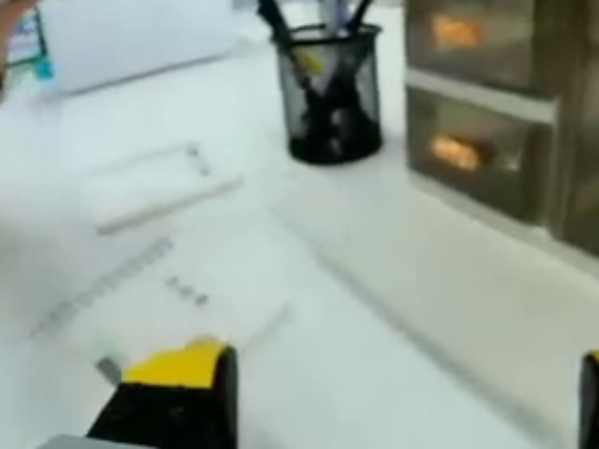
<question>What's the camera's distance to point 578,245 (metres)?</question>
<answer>0.194 metres</answer>
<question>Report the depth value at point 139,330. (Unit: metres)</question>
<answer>0.195 metres</answer>
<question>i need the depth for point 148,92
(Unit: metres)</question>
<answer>0.648 metres</answer>
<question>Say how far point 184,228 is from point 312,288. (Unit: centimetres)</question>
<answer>10.9 centimetres</answer>
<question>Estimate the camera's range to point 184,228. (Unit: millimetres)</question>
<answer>293 millimetres</answer>
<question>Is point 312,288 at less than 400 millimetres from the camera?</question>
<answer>Yes</answer>
